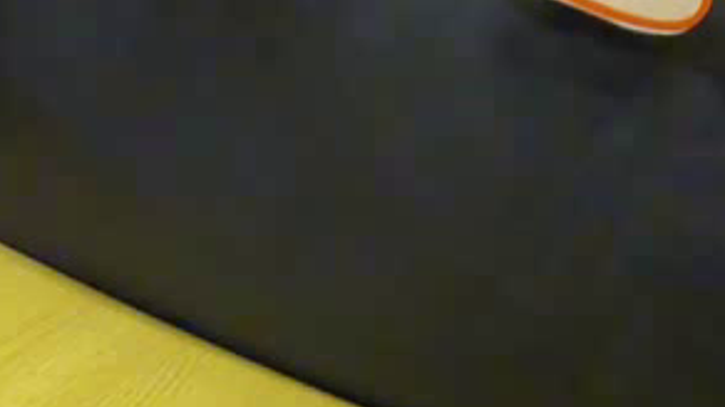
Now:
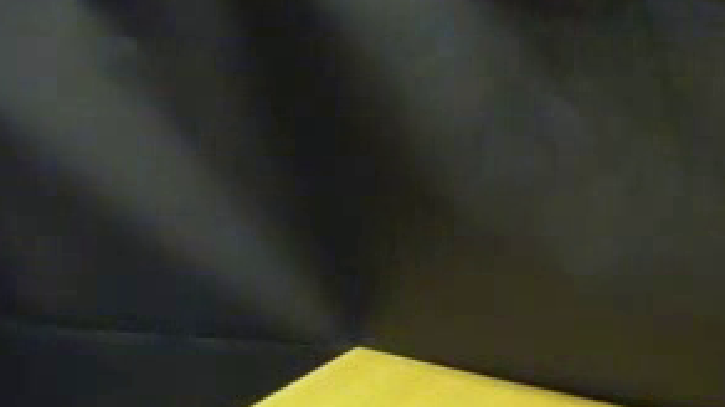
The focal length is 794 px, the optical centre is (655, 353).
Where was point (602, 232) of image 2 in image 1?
[136, 131]
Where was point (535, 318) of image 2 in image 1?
[65, 213]
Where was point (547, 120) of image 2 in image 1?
[116, 5]
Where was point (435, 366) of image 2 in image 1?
out of view
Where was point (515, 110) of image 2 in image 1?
out of view
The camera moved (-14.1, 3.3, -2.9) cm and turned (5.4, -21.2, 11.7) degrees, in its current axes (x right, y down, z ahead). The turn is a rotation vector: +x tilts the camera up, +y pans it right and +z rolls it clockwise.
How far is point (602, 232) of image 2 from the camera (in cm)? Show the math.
In image 1: (136, 131)
Lens distortion: too large to triangulate
Depth by eye ~ 54.4 cm
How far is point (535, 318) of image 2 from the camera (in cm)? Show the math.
In image 1: (65, 213)
Lens distortion: too large to triangulate
Depth by eye ~ 58.0 cm
